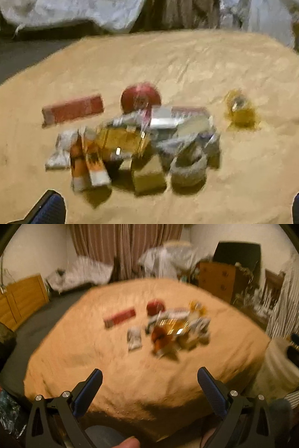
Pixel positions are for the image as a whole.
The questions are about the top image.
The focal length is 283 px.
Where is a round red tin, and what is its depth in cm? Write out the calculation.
Location: (140, 97)
Opposite edges: (120, 101), (159, 93)
Size in pixels = √((159 − 120)² + (101 − 93)²) = 40 px
Real size ≈ 7.7 cm
Depth = focal length × real size / size in pixels = 283 × 7.7 / 40 = 54.5 cm
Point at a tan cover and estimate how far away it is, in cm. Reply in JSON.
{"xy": [271, 212], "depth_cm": 30.7}
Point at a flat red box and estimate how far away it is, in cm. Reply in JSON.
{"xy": [73, 108], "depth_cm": 55.1}
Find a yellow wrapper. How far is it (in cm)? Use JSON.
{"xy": [241, 108], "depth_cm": 49.7}
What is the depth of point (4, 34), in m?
1.76
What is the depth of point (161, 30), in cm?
255.2
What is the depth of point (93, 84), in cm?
77.9
